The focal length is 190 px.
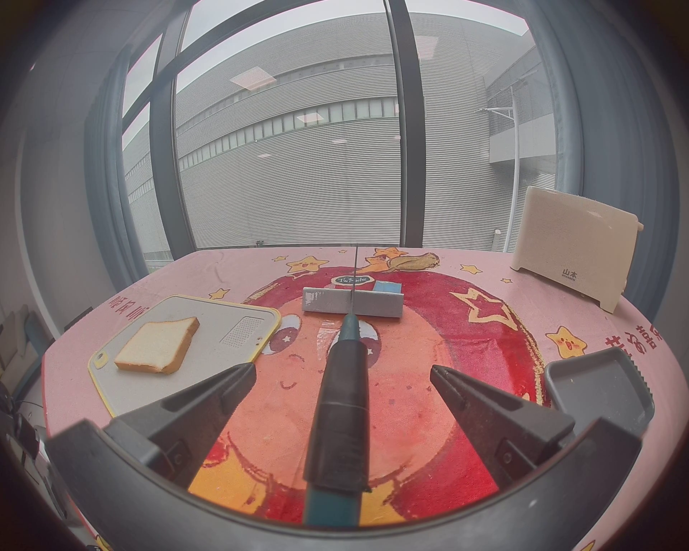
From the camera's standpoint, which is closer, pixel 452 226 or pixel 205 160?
pixel 452 226

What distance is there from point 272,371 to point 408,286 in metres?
0.210

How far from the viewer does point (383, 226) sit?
32.93 inches

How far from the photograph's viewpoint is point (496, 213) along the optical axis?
0.643 m

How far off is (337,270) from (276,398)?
243mm

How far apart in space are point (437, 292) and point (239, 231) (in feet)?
3.692

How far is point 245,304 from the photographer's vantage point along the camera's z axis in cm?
24.4

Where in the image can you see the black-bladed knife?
(337, 431)

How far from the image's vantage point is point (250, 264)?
1.325ft

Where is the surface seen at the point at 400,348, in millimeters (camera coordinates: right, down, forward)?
(53, 68, 165)

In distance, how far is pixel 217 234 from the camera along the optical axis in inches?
42.45

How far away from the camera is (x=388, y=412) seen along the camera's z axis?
0.112 metres

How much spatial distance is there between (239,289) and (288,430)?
0.248m

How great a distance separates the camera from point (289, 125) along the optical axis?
0.709 metres

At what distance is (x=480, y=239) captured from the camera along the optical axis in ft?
2.333

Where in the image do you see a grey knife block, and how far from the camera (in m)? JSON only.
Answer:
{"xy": [352, 301], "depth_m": 0.212}

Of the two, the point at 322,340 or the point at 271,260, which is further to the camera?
the point at 271,260

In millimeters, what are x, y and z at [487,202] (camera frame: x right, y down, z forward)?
(602, -307, 638)

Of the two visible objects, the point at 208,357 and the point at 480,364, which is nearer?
the point at 480,364
